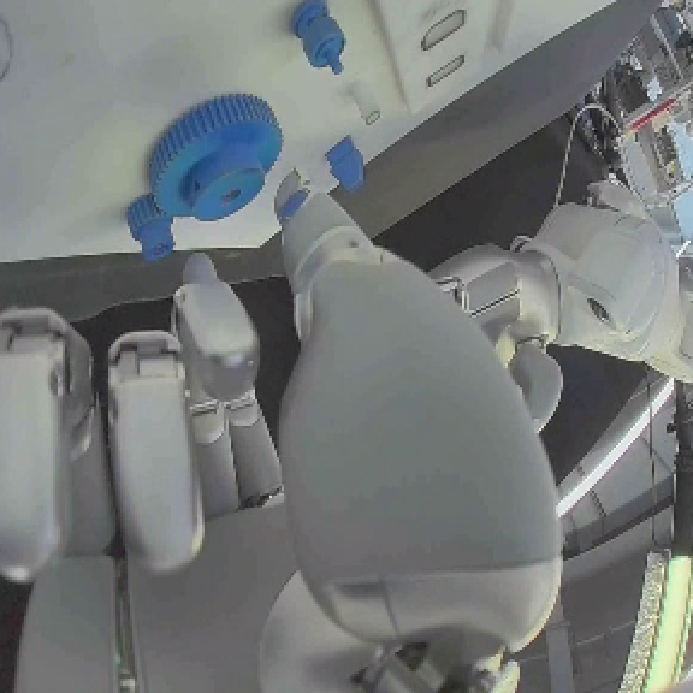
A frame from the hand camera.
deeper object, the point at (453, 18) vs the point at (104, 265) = The point at (104, 265).
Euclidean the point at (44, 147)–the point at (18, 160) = 0.009 m.
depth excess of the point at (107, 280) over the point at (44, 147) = 0.111 m.
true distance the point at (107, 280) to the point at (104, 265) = 0.021 m.
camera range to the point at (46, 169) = 0.071 m.
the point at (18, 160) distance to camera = 0.058 m.
